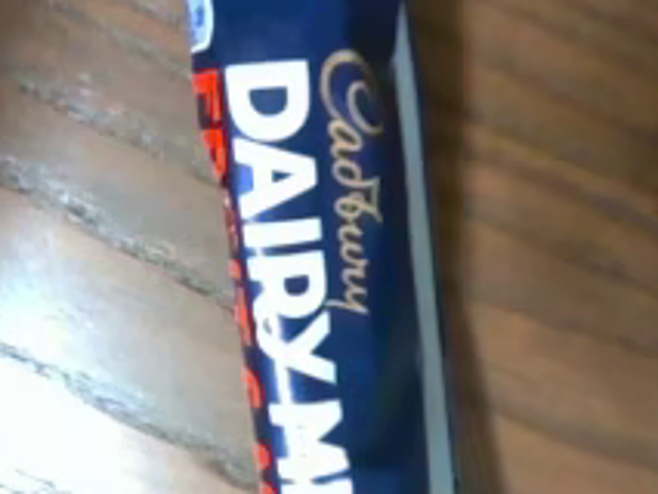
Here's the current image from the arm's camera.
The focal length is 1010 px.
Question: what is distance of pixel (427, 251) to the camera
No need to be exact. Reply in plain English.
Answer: 0.14 meters, roughly.

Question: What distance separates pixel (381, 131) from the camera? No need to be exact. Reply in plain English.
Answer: Depth: 0.13 meters.

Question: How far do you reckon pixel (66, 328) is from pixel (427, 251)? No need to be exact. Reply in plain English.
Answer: Roughly 0.06 meters.

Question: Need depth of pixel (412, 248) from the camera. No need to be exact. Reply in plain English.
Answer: 0.14 meters, roughly.

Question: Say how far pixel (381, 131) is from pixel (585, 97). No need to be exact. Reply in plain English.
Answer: Straight line: 0.03 meters.

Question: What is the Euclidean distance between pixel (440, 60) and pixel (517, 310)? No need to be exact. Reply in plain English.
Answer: 0.04 meters or so.

